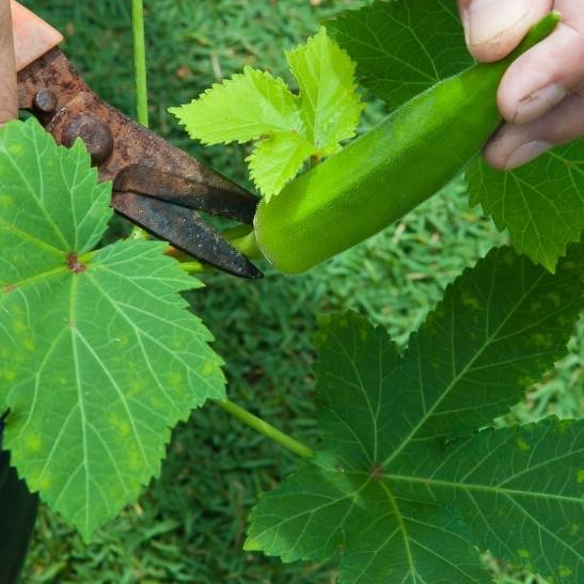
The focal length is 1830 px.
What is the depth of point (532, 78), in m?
0.43
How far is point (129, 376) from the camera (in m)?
0.43
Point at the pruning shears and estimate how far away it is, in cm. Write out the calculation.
Position in the image: (140, 164)
Endpoints: (25, 67), (261, 271)
Apparent size = sqrt((261 - 25)**2 + (271 - 67)**2) = 312 px
True size ~ 8.3 cm
Distance = focal length * true size / apparent size = 1830 * 8.3 / 312 = 48.7 cm
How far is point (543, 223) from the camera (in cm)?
48.7
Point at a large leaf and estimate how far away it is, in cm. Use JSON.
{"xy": [5, 326], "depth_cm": 43.3}
